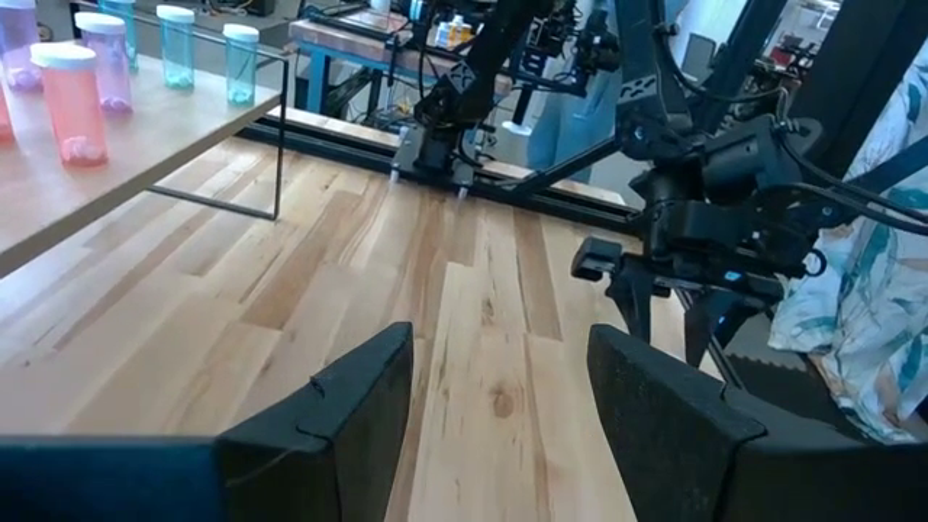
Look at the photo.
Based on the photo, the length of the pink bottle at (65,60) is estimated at 7 centimeters.
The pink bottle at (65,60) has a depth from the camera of 25 centimeters.
